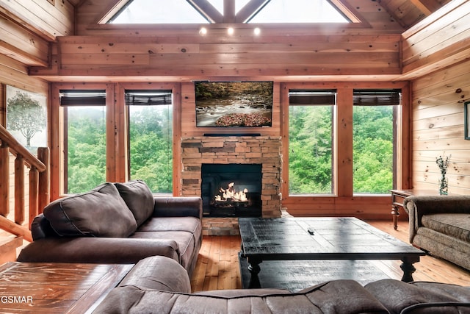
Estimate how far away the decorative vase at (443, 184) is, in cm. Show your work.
Opposite edges: (444, 173), (443, 194)
Actual size: about 27.3 cm
Size in pixels = sqrt((444 - 443)^2 + (194 - 173)^2) = 21 px
Focal length: about 260 px
Depth = focal length * actual size / size in pixels = 260 * 27.3 / 21 = 338.0 cm
